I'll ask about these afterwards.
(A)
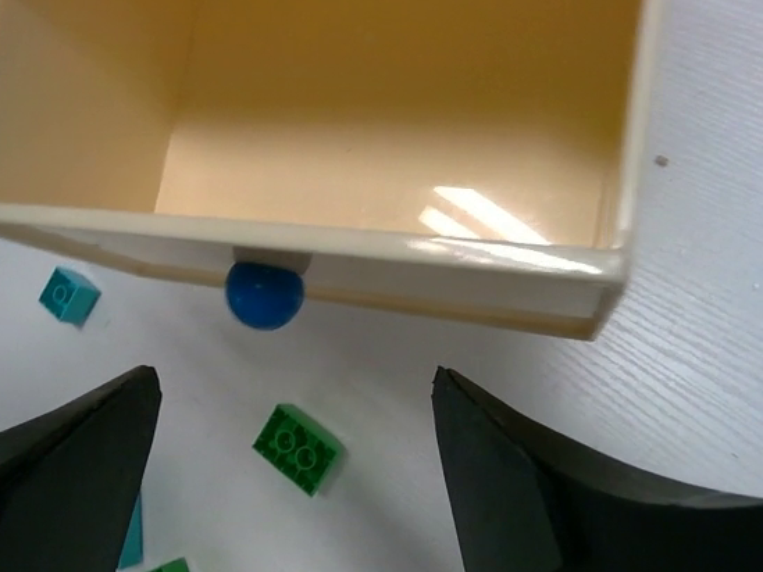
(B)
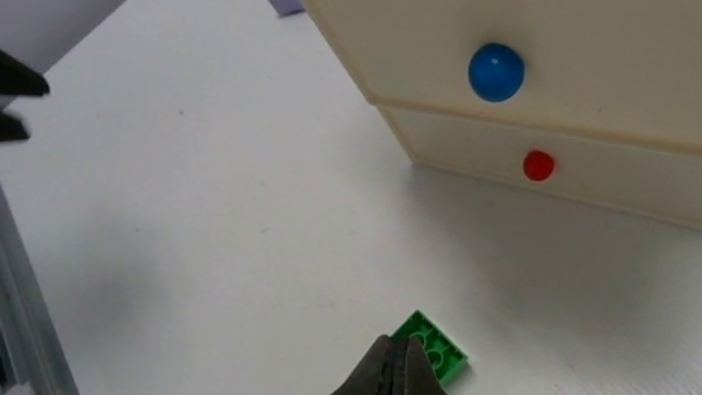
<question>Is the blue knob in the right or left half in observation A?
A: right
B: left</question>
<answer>B</answer>
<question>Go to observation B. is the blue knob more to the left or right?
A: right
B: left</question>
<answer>A</answer>
